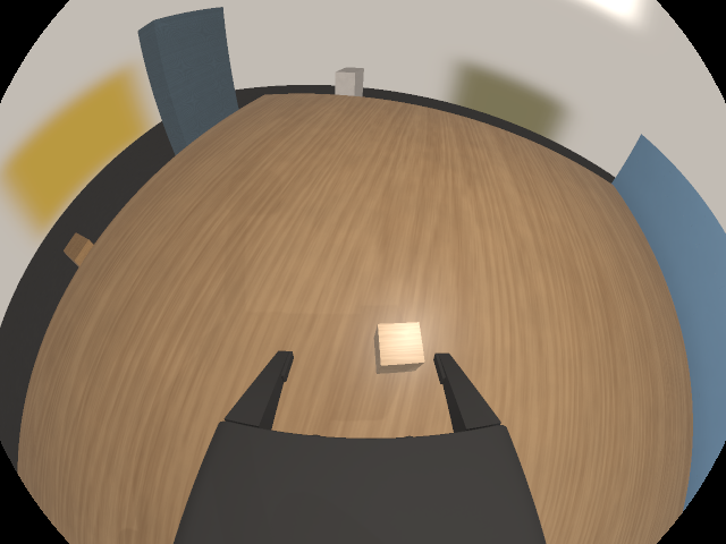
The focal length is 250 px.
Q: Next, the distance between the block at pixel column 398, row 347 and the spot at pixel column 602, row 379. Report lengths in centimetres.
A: Roughly 25.6cm.
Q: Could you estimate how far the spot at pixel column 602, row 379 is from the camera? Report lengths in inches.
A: Roughly 6.6in.
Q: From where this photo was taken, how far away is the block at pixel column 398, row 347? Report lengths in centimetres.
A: Roughly 16.4cm.
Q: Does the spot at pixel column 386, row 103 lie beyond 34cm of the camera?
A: Yes.
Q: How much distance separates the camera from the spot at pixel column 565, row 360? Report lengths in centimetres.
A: Roughly 18.4cm.
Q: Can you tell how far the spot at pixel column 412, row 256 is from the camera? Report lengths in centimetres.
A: Roughly 24.7cm.
